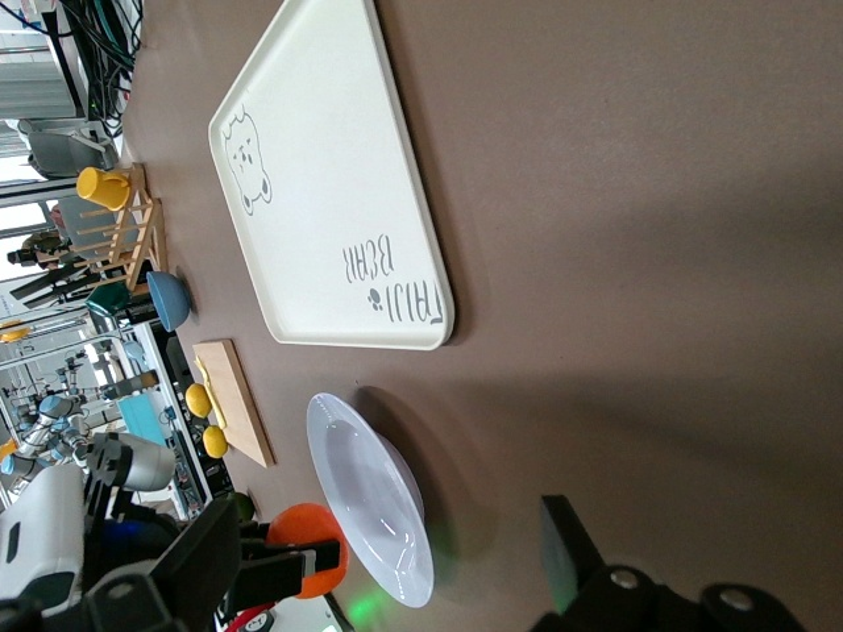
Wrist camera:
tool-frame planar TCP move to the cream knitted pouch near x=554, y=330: not in this picture
